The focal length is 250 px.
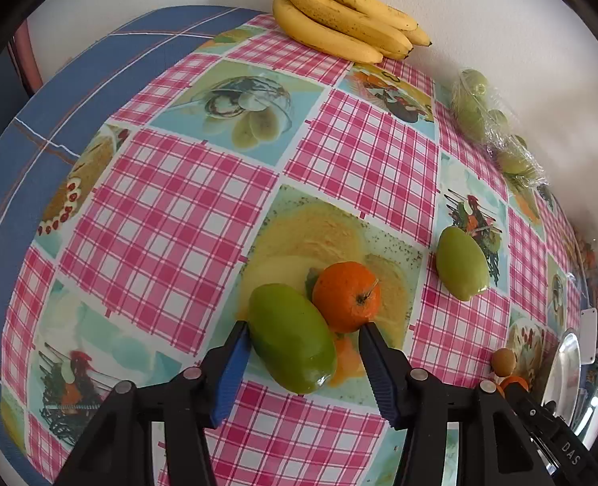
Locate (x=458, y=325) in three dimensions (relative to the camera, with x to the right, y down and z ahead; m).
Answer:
(0.124, 0.061, 0.153)

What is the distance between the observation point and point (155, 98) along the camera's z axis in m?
0.166

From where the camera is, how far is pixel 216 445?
0.317ft

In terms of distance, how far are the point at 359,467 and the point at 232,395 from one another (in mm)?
113

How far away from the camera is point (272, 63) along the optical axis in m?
0.207

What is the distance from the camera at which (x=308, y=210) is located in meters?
0.156

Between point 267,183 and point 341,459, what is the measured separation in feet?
0.606

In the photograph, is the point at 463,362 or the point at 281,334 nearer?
the point at 281,334

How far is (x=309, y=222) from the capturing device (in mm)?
153

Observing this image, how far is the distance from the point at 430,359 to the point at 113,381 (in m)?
0.207

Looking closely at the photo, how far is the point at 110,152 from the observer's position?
0.141 m

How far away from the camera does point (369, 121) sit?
0.656 feet

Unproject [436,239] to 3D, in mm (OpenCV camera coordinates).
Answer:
(109, -5, 173)

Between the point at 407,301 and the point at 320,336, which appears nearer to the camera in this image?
the point at 320,336

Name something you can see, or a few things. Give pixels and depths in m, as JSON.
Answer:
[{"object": "mango", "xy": [291, 336], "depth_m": 0.098}, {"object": "table", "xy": [203, 204], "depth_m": 0.143}, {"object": "tangerine", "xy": [346, 296], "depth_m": 0.114}]

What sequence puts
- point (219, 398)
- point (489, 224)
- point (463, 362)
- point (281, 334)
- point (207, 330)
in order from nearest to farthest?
point (219, 398), point (281, 334), point (207, 330), point (463, 362), point (489, 224)

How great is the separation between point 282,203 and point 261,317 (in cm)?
7.6

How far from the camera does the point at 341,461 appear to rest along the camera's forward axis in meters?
0.105
